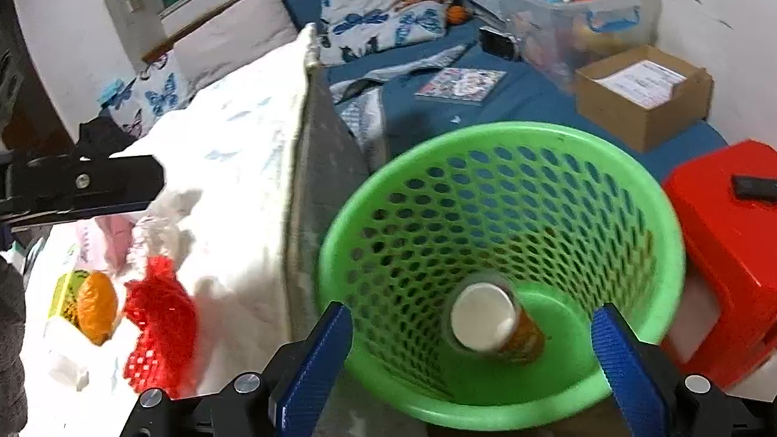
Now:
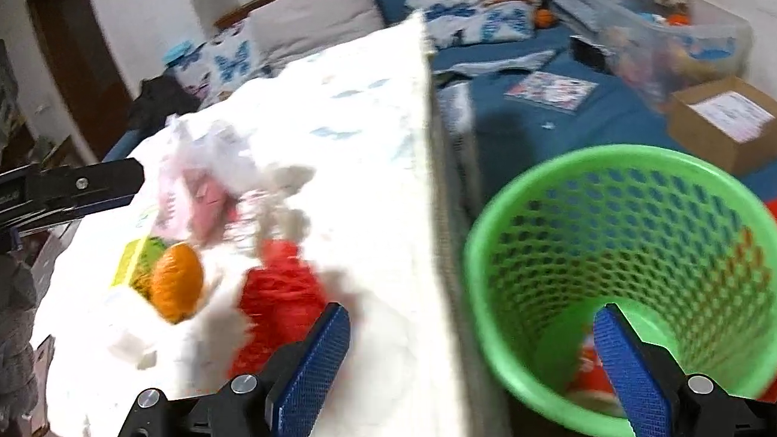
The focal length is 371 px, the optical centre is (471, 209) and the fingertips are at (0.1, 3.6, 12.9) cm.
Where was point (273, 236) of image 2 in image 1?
[159, 255]
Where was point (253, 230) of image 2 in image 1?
[144, 252]
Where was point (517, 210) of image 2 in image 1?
[377, 203]
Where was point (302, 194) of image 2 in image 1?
[191, 215]
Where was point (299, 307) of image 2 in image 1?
[174, 318]
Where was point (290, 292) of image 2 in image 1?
[167, 305]
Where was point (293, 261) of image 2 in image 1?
[167, 275]
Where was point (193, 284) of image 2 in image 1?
[107, 306]
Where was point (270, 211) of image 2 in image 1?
[157, 233]
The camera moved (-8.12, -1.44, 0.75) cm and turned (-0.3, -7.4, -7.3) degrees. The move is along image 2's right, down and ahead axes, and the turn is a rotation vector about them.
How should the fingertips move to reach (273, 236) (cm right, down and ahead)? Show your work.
Same point in image 1: (159, 255)
Lens distortion: too large to triangulate
Depth by eye ≈ 25.6 cm
Right of the camera ≈ -15.3 cm
Down from the camera ≈ 2.1 cm
From the fingertips = (right, down, depth) - fingertips = (-15.3, 2.1, 25.6) - (0.1, 3.6, 12.9) = (-15.4, -1.5, 12.7) cm
Is that point where the fingertips would close? no
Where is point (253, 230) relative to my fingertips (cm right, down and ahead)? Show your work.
Same point in image 1: (144, 252)
Lens distortion: too large to triangulate
Depth by eye ≈ 24.5 cm
Right of the camera ≈ -16.5 cm
Down from the camera ≈ 1.6 cm
From the fingertips = (right, down, depth) - fingertips = (-16.5, 1.6, 24.5) - (0.1, 3.6, 12.9) = (-16.6, -2.0, 11.6) cm
Is that point where the fingertips would close? no
